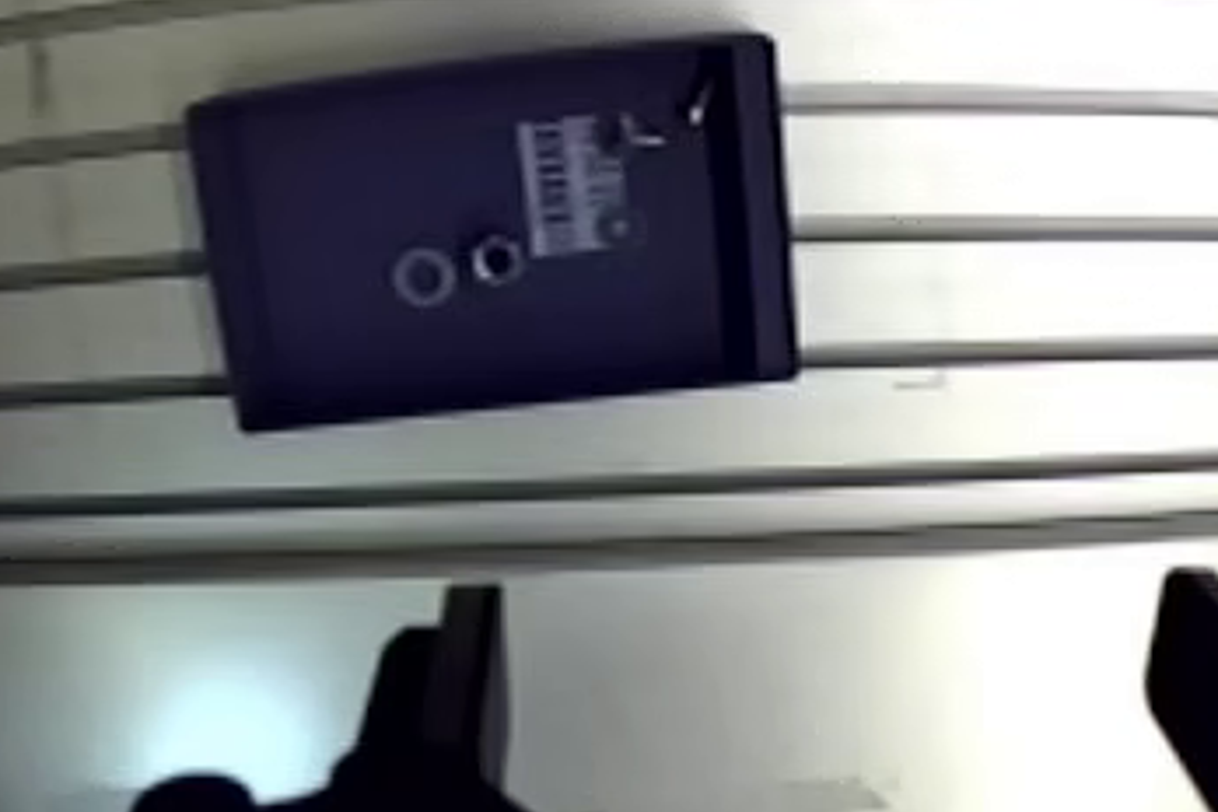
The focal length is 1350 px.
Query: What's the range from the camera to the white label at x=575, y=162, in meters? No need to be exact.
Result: 0.48 meters
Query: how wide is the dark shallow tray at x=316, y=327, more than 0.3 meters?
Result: No
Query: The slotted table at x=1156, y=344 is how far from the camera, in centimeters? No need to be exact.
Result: 52 centimeters
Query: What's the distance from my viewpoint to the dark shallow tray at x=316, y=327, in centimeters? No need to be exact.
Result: 51 centimeters
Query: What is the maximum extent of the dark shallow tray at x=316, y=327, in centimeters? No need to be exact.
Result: 21 centimeters
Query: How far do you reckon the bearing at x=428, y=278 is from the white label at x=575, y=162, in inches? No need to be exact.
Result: 3 inches
